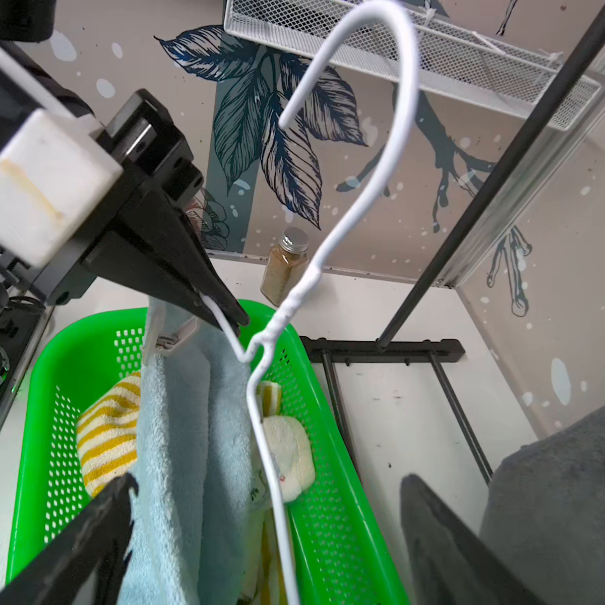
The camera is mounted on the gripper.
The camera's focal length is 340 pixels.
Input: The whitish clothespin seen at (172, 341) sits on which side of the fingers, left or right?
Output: left
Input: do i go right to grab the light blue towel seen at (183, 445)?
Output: no
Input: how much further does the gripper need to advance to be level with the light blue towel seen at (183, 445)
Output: 113 millimetres
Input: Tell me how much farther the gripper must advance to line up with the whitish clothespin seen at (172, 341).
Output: 134 millimetres
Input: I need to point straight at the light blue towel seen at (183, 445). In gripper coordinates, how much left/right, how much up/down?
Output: left: 62 millimetres / down: 111 millimetres
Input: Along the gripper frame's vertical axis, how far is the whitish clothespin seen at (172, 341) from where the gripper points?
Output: down: 40 millimetres
